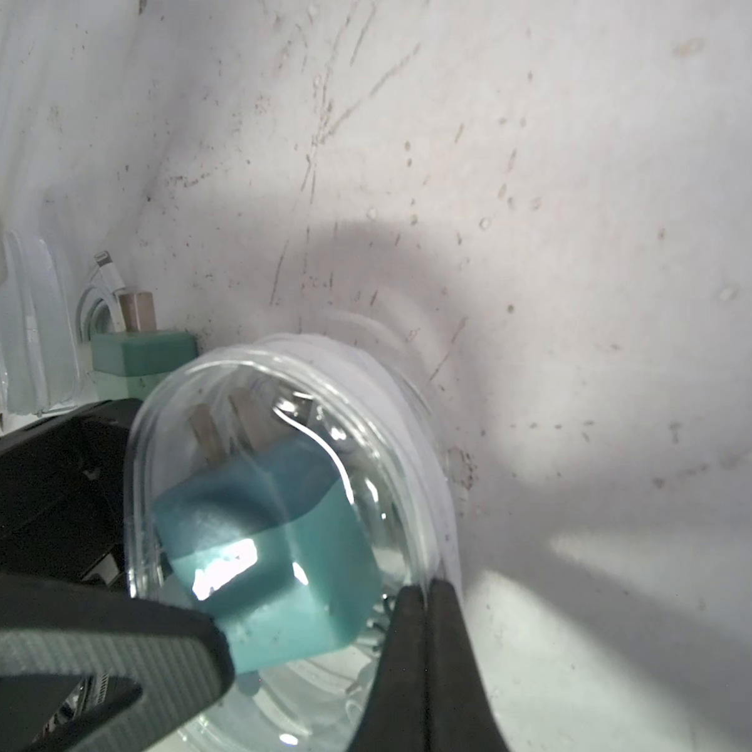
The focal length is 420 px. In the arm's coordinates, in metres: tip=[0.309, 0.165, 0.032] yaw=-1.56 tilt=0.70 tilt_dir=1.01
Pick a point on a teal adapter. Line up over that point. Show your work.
Teal adapter: at (276, 553)
Going straight down, the gripper lands at: (467, 567)
Offset right in the image ≈ -0.025 m
Offset up in the image ≈ 0.013 m
Image right, in the arm's axes = (cos(yaw), sin(yaw)) = (cos(-1.56), sin(-1.56)) = (0.011, -1.000)
Image up, in the arm's axes = (-sin(yaw), cos(yaw)) = (1.000, 0.011)
Move = offset right · image right + offset up · image up = -0.025 · (0.011, -1.000) + 0.013 · (1.000, 0.011) = (0.013, 0.025) m
Target = tip + move = (0.309, 0.165) + (0.013, 0.025) = (0.322, 0.190) m
Length of the move = √(0.013² + 0.025²) = 0.028 m
Lined up already (within 0.02 m)? 0.028 ≥ 0.02, so no
